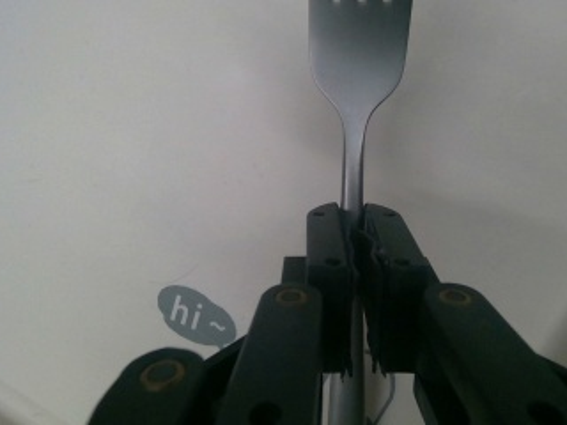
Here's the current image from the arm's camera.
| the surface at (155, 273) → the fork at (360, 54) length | 107 millimetres. |
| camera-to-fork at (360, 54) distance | 91 millimetres. |
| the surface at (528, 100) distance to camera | 109 millimetres. |
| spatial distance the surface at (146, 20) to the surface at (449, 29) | 104 millimetres. |
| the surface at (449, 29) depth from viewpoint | 114 millimetres. |
